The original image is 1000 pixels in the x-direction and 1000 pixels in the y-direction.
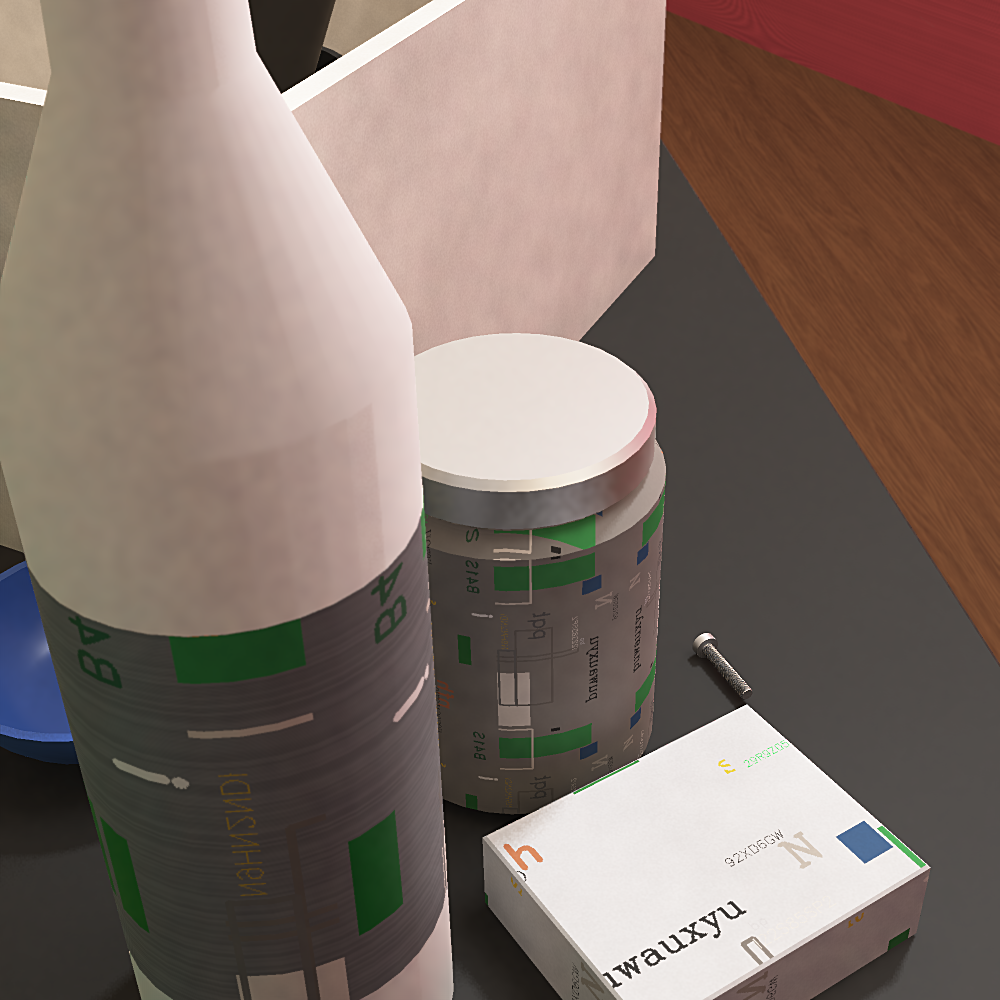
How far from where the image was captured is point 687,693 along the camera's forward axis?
1.513 ft

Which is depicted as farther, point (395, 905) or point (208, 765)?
point (395, 905)

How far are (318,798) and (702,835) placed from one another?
12.9 cm

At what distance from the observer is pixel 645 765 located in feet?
1.314

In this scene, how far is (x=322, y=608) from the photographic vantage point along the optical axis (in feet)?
0.867

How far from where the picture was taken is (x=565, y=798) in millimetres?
392

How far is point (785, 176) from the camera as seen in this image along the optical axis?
2.969m

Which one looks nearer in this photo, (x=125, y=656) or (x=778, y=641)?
(x=125, y=656)

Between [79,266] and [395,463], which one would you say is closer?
[79,266]

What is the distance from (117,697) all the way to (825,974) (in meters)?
0.195

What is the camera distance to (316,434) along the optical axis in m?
0.245

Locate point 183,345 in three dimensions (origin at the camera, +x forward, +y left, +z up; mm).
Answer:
(234, 49, 24)

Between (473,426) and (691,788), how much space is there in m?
0.111

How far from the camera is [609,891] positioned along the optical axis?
1.204 ft

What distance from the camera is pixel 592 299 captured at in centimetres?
63.8

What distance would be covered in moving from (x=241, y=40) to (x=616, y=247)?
16.86 inches

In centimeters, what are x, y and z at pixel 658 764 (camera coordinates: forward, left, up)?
(40.1, -4.2, -7.0)

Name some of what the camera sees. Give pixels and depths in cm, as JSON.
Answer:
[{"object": "jar", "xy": [539, 564], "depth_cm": 36.4}]
